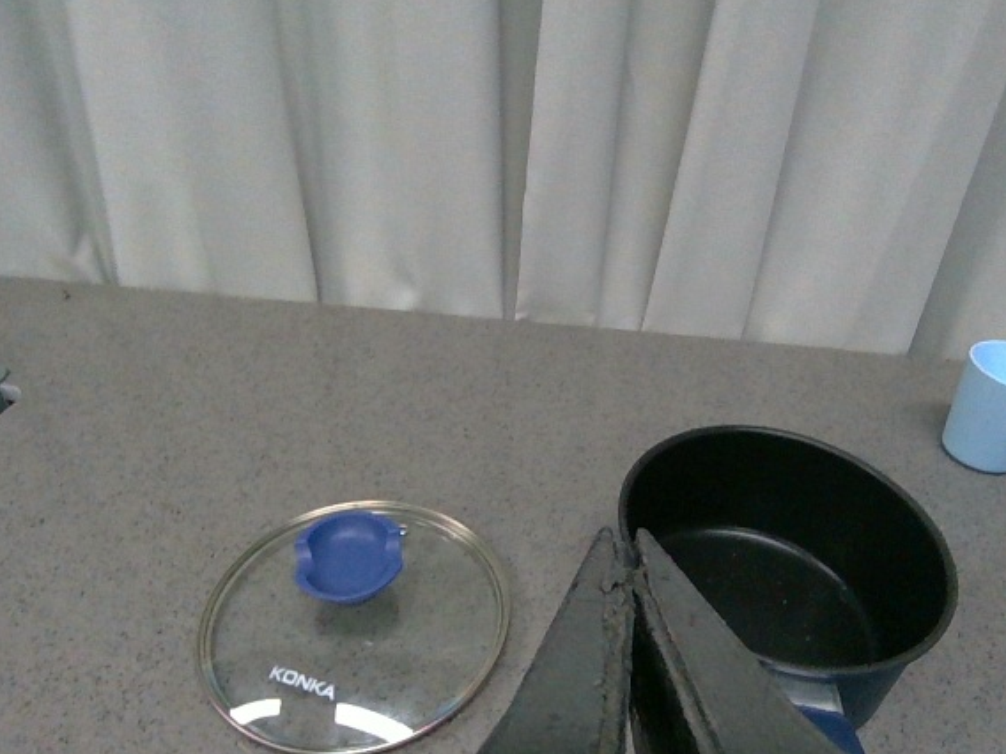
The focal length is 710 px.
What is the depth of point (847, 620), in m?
0.41
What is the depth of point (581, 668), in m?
0.07
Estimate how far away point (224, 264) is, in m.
0.67
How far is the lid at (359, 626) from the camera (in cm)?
37.0
